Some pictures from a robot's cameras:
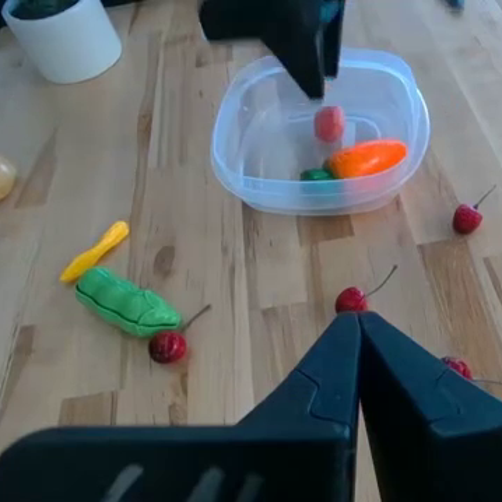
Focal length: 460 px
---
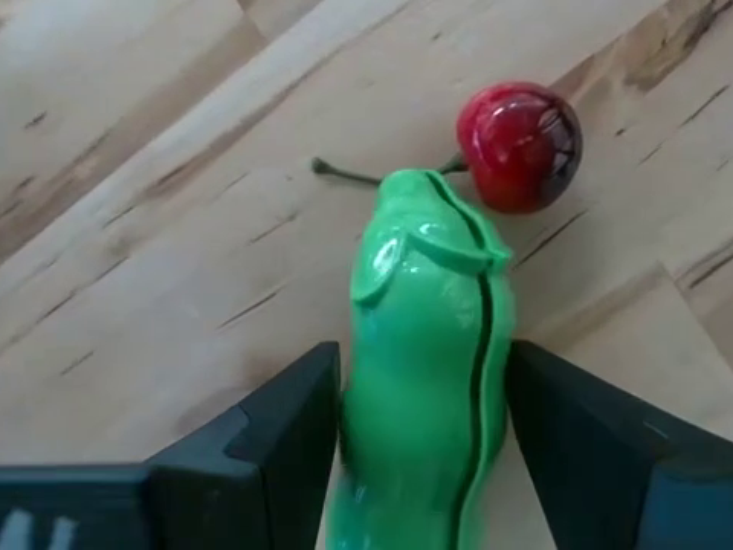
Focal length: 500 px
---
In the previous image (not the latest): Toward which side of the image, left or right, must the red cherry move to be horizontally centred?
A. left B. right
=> B. right
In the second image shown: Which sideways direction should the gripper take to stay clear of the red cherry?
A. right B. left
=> B. left
